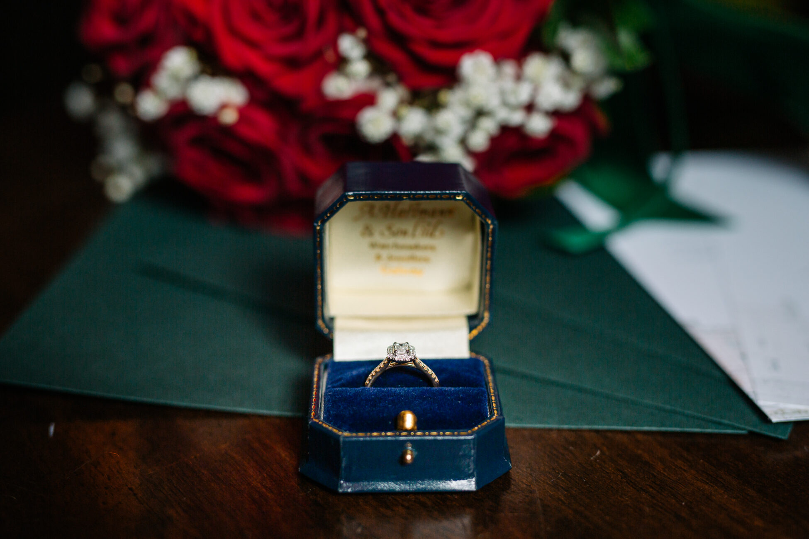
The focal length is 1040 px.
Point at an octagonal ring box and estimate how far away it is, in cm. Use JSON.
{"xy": [417, 301], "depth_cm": 32.0}
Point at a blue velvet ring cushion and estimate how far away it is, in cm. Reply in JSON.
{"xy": [405, 395], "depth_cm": 28.4}
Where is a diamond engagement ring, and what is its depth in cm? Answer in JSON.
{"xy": [401, 360], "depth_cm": 28.7}
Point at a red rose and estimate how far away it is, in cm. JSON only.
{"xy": [234, 158], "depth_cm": 37.4}
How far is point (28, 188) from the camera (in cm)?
43.5
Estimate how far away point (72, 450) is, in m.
0.29
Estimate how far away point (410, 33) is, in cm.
32.7
